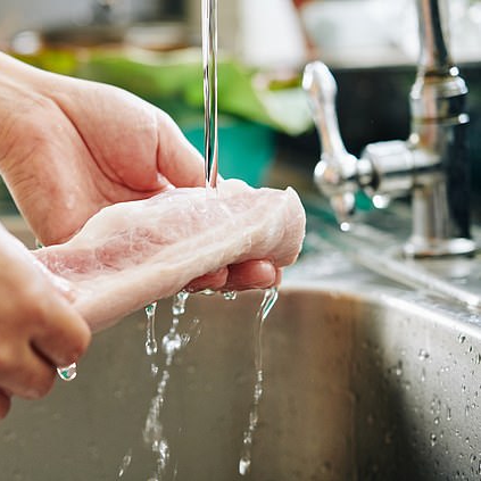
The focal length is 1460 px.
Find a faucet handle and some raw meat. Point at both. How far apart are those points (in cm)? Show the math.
Faucet handle: at (332, 146), depth ~ 98.9 cm
Raw meat: at (172, 243), depth ~ 74.4 cm
Offset in the image plane ~ 13.5 cm
Depth offset = 98.9 - 74.4 = 24.5 cm
Distance = sqrt(offset in the image plane**2 + depth offset**2) = sqrt(13.5**2 + 24.5**2) = 28.0 cm
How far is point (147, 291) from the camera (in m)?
0.71
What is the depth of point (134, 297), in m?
0.71
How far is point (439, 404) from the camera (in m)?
0.83
